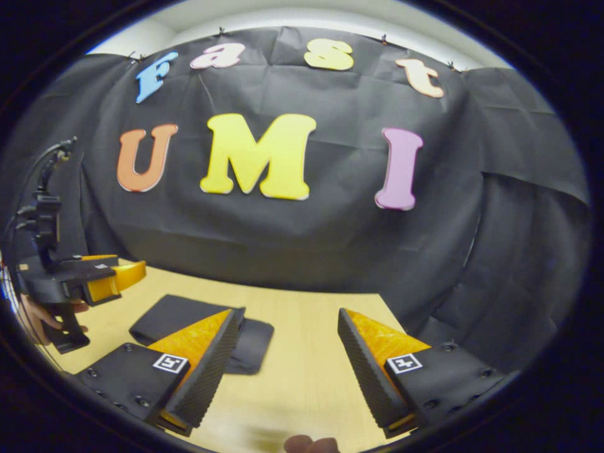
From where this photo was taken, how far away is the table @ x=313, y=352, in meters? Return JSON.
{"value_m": 0.400}

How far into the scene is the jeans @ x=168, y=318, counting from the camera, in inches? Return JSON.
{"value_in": 14.9}

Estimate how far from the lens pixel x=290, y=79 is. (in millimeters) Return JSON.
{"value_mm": 505}

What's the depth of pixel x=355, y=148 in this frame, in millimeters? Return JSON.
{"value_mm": 563}

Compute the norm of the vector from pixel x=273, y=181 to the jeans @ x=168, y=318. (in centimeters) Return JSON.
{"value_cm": 52.6}

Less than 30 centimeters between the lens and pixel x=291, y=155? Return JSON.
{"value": false}

